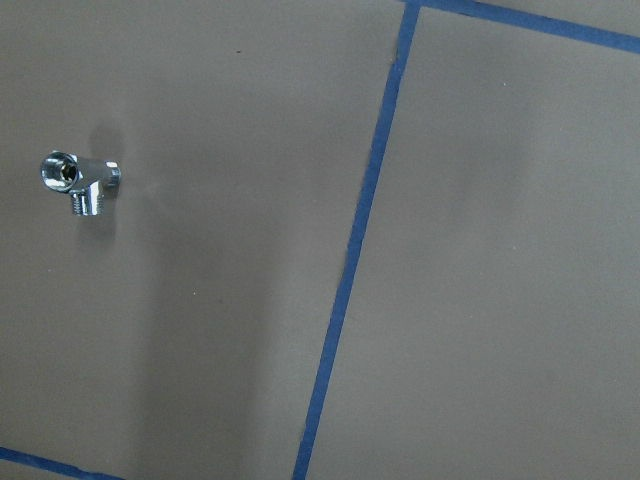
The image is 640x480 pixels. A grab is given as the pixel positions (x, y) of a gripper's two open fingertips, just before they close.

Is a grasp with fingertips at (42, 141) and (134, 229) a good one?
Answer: Yes

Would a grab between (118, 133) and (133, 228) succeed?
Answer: No

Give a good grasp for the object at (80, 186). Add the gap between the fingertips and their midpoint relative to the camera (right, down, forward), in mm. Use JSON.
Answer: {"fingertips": [[69, 147], [111, 221]], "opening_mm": 55, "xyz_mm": [-153, -36, 306]}

